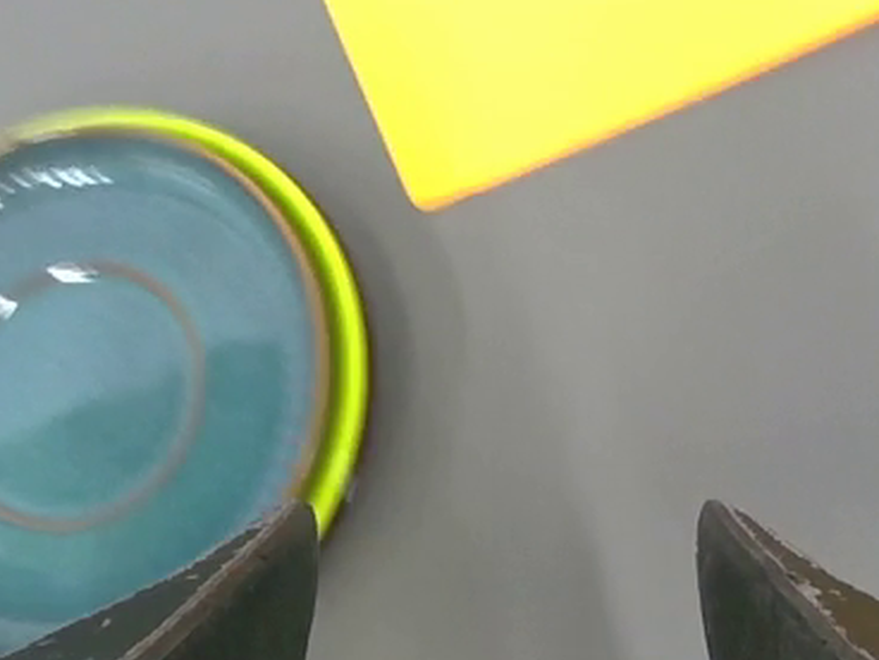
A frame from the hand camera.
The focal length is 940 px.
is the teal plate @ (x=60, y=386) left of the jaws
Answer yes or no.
Yes.
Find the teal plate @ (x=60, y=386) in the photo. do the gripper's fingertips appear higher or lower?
Lower.
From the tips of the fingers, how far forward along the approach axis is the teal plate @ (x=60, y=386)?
9.2 centimeters.
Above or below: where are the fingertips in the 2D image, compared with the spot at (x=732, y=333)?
Below.
